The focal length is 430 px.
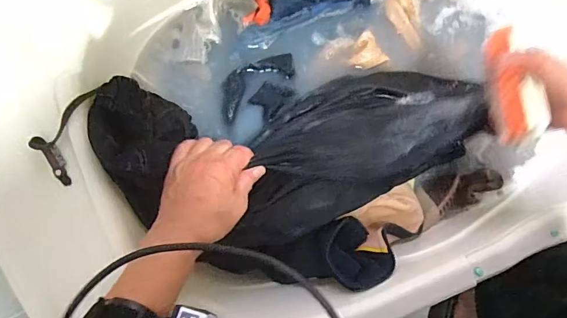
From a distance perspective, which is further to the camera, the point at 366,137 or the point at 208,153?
the point at 366,137

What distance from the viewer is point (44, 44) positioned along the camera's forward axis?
16.73 inches

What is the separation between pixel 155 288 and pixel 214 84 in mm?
300

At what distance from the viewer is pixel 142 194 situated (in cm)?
42.4

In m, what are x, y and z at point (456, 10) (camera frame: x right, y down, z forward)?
(0.256, -0.221, 0.647)

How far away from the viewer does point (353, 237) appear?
546 millimetres

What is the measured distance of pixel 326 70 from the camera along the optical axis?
2.007ft

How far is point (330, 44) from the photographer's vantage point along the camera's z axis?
615 millimetres

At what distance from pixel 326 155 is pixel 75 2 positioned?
32.3cm

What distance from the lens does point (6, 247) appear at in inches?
16.42

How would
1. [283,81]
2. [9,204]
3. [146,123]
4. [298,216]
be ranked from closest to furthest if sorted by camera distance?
[9,204] → [146,123] → [298,216] → [283,81]

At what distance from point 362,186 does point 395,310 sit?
151 mm

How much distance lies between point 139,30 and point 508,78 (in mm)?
429

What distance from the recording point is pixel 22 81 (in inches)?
16.41

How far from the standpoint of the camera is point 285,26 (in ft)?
1.944

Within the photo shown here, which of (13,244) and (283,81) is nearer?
(13,244)

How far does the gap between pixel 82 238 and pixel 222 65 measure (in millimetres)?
286

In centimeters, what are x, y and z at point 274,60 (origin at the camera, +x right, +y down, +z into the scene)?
(-1.3, -13.5, 59.3)

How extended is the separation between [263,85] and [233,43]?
7.0 cm

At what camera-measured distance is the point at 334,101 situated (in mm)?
583

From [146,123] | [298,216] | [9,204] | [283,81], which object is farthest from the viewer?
[283,81]

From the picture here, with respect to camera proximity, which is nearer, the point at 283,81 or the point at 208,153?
the point at 208,153

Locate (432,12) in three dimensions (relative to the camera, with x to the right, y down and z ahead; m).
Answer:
(0.219, -0.216, 0.642)
